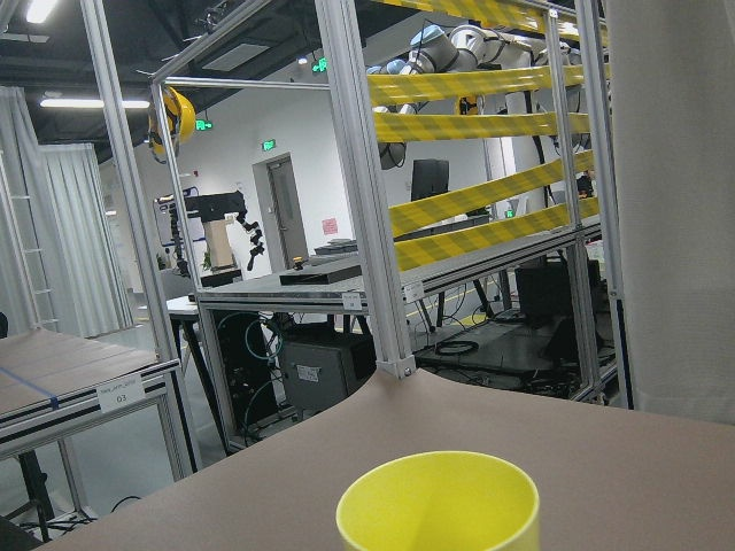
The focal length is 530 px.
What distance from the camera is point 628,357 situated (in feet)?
3.394

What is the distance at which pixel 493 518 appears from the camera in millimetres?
235

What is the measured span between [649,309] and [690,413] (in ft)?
0.655

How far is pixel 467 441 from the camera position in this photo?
1.484 ft

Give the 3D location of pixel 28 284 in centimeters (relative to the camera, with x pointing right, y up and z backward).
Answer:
(-122.1, -2.3, -191.2)

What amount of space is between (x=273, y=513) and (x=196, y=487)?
3.81 inches

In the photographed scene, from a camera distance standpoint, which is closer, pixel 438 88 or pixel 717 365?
pixel 717 365

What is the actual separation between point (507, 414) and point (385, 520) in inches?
10.87

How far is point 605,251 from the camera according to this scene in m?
1.028

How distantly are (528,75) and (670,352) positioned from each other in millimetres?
1500

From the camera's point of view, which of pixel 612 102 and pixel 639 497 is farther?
pixel 612 102

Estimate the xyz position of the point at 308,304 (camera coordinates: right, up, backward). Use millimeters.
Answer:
(-191, -87, -1722)

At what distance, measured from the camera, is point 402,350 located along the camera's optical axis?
0.612 metres

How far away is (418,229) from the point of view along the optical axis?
1.624m

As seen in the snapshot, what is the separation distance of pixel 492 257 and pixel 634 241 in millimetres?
865

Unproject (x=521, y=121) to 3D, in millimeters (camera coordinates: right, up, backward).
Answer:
(600, 610, -2073)

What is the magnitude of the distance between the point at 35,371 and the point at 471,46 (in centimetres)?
178.2

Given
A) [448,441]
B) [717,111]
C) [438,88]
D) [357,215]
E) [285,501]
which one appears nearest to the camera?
[285,501]

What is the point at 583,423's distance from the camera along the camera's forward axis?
44.9cm

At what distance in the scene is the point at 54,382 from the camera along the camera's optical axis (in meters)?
1.029

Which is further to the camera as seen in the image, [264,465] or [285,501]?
[264,465]

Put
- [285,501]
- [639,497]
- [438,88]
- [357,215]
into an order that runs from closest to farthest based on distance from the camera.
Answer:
[639,497]
[285,501]
[357,215]
[438,88]

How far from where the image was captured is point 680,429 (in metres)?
0.407
